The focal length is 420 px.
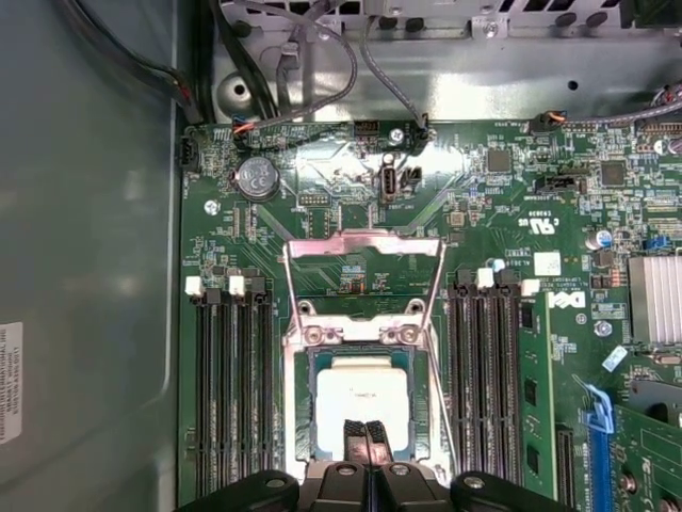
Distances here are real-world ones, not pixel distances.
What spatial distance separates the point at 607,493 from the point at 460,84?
21.6 cm

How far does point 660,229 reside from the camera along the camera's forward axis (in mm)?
211

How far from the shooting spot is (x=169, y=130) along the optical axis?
0.208m

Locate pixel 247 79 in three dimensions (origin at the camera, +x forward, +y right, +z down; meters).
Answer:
(0.231, -0.052, -0.100)

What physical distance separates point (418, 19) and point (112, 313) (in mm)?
211

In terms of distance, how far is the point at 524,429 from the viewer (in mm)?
197

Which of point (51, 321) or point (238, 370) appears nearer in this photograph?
point (51, 321)

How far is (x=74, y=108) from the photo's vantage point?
135 mm

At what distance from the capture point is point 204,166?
216 millimetres

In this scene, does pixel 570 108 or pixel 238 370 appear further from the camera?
pixel 570 108

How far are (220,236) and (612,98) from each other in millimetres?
225

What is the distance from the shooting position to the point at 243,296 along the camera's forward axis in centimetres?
19.8

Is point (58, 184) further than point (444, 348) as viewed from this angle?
No

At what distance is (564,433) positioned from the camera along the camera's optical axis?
0.194m

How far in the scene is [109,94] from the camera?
155 mm

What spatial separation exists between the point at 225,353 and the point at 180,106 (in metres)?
0.120

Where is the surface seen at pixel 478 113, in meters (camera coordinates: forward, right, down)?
(0.230, 0.075, -0.081)

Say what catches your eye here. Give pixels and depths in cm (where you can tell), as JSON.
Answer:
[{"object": "round coin battery", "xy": [253, 176], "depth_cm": 20.9}, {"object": "cpu cover", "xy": [363, 246]}]
